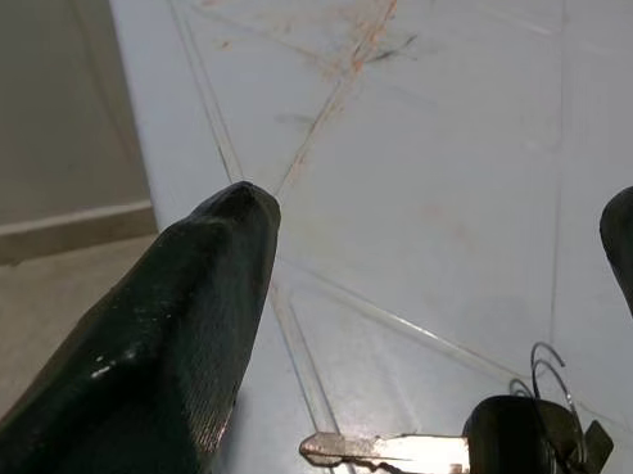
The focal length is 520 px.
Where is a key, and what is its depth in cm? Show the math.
Position in the image: (520, 445)
Edges: (301, 444), (611, 444)
Size in the image = 611 - 301 = 310 px
Actual size ≈ 8.9 cm
Depth = focal length * actual size / size in the image = 520 * 8.9 / 310 = 14.9 cm
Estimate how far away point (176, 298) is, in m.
0.062
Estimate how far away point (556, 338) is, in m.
0.178
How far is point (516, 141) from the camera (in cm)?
24.7
